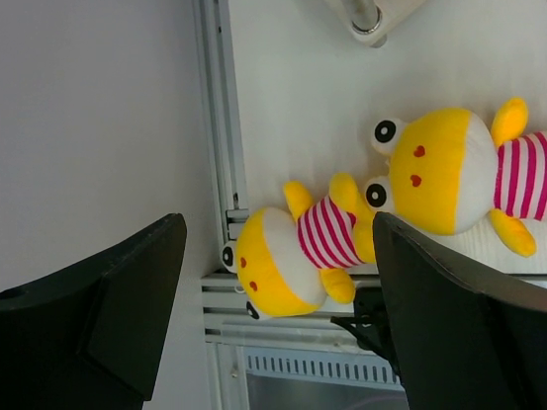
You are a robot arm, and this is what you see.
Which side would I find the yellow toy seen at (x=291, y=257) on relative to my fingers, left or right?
Right
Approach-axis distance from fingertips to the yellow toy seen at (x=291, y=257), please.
11.5 centimetres
